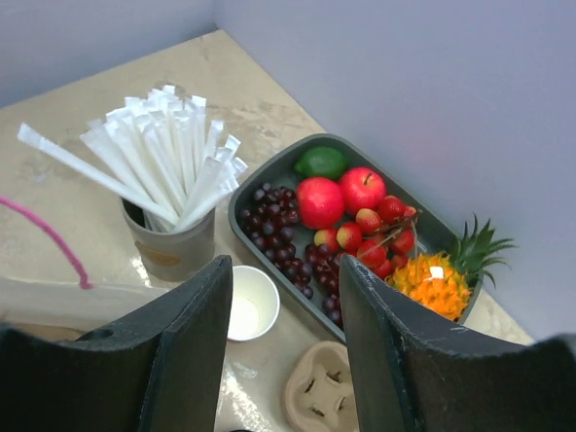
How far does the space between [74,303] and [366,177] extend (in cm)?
43.0

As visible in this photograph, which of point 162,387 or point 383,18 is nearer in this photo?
point 162,387

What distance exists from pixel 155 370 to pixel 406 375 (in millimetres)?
43

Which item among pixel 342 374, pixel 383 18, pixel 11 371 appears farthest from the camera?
pixel 383 18

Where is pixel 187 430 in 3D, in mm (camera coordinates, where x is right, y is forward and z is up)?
(-23, 85, -48)

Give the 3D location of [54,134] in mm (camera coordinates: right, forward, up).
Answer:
(-374, 608, 130)

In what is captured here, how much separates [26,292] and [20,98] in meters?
0.530

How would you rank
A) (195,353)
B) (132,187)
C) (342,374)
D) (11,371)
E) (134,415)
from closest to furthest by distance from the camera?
1. (11,371)
2. (134,415)
3. (195,353)
4. (132,187)
5. (342,374)

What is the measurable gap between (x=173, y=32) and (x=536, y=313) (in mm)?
823

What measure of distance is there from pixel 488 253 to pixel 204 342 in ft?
1.697

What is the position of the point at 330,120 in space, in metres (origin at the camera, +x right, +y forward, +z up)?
(0.077, 0.694, 0.174)

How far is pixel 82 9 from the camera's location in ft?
2.034

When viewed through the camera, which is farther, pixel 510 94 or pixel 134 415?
pixel 510 94

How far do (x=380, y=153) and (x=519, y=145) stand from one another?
22.0 cm

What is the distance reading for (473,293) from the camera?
1.741 ft

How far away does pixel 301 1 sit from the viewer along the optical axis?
23.87 inches

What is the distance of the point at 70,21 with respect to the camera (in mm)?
623

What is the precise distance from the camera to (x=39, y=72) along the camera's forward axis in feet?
2.128

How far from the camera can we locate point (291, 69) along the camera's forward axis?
703 millimetres

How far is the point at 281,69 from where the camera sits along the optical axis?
72.5cm

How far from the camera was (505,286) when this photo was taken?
0.584 metres

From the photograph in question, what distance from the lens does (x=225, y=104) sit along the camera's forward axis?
702 mm

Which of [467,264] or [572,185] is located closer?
[572,185]
